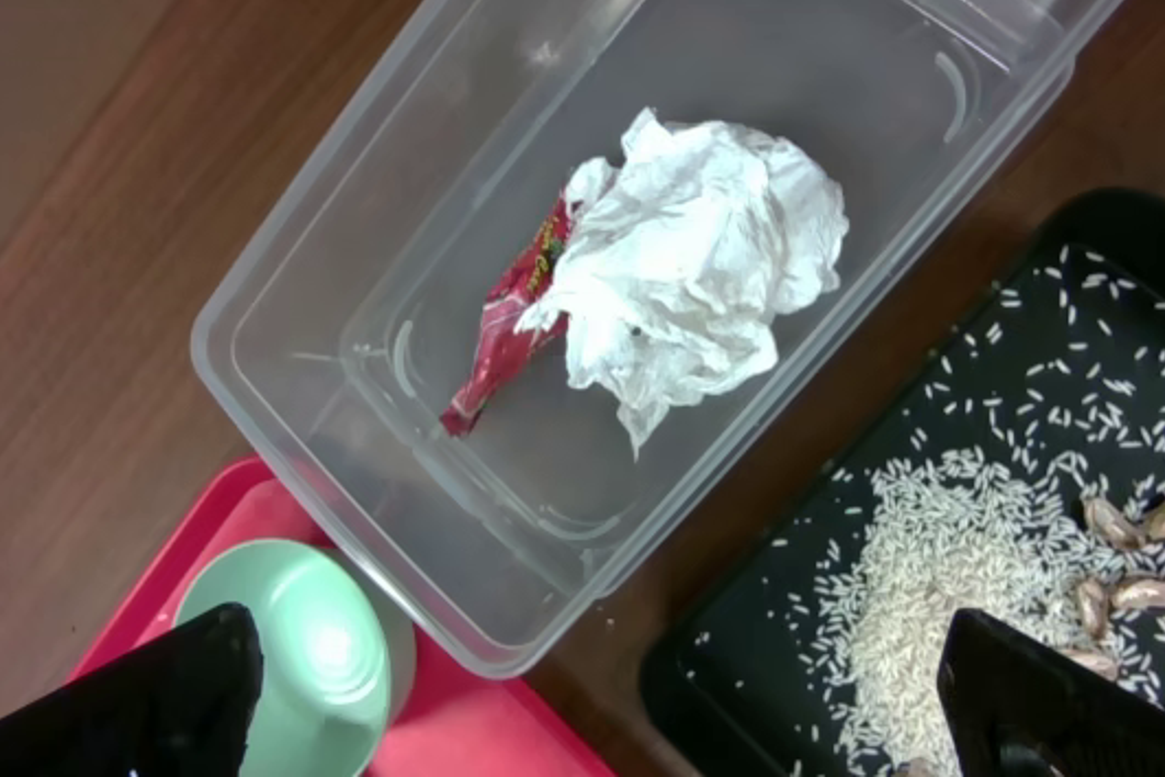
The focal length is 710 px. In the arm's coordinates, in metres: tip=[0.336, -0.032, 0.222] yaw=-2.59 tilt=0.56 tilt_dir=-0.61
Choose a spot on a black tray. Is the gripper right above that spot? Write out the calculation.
Black tray: at (733, 707)
Going straight down, the gripper lands at: (728, 499)
Error right in the picture ~ 0.002 m
Error up in the picture ~ -0.092 m
Picture right, in the arm's axes = (cos(yaw), sin(yaw)) = (cos(-2.59), sin(-2.59)) = (-0.852, -0.524)
Picture up, in the arm's axes = (-sin(yaw), cos(yaw)) = (0.524, -0.852)
Move = error right * picture right + error up * picture up = 0.002 * (-0.852, -0.524) + (-0.092) * (0.524, -0.852) = (-0.050, 0.077) m
New position = tip + move = (0.336, -0.032) + (-0.050, 0.077) = (0.286, 0.045) m
Distance to move = sqrt((-0.050)**2 + 0.077**2) = 0.092 m
Lined up (within 0.02 m)? 0.092 >= 0.02, so no
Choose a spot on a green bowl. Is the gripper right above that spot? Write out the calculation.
Green bowl: at (321, 723)
Going straight down, the gripper lands at: (728, 499)
Error right in the picture ~ -0.194 m
Error up in the picture ~ -0.112 m
Picture right, in the arm's axes = (cos(yaw), sin(yaw)) = (cos(-2.59), sin(-2.59)) = (-0.852, -0.524)
Picture up, in the arm's axes = (-sin(yaw), cos(yaw)) = (0.524, -0.852)
Move = error right * picture right + error up * picture up = -0.194 * (-0.852, -0.524) + (-0.112) * (0.524, -0.852) = (0.107, 0.197) m
New position = tip + move = (0.336, -0.032) + (0.107, 0.197) = (0.443, 0.165) m
Distance to move = sqrt(0.107**2 + 0.197**2) = 0.224 m
Lined up (within 0.02 m)? 0.224 >= 0.02, so no
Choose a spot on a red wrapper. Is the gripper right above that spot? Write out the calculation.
Red wrapper: at (505, 350)
Going straight down, the gripper lands at: (728, 499)
Error right in the picture ~ -0.099 m
Error up in the picture ~ 0.067 m
Picture right, in the arm's axes = (cos(yaw), sin(yaw)) = (cos(-2.59), sin(-2.59)) = (-0.852, -0.524)
Picture up, in the arm's axes = (-sin(yaw), cos(yaw)) = (0.524, -0.852)
Move = error right * picture right + error up * picture up = -0.099 * (-0.852, -0.524) + 0.067 * (0.524, -0.852) = (0.119, -0.005) m
New position = tip + move = (0.336, -0.032) + (0.119, -0.005) = (0.455, -0.037) m
Distance to move = sqrt(0.119**2 + (-0.005)**2) = 0.119 m
Lined up (within 0.02 m)? 0.119 >= 0.02, so no
